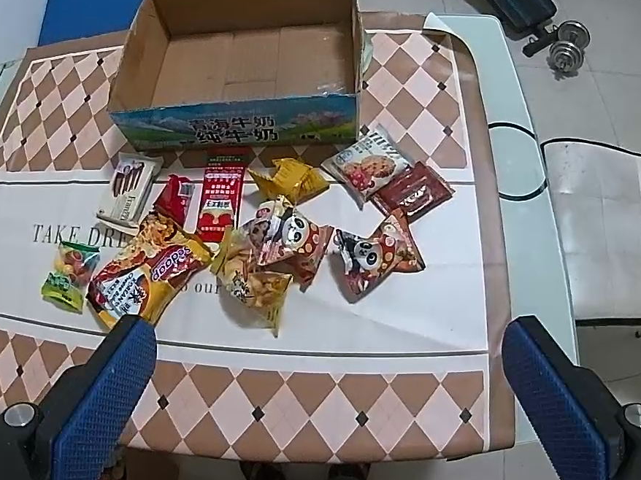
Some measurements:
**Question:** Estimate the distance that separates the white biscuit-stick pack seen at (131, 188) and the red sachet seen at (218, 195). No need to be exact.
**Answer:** 13 cm

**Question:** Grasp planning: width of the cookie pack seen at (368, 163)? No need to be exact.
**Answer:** 9 cm

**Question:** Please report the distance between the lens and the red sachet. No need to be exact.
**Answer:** 59 cm

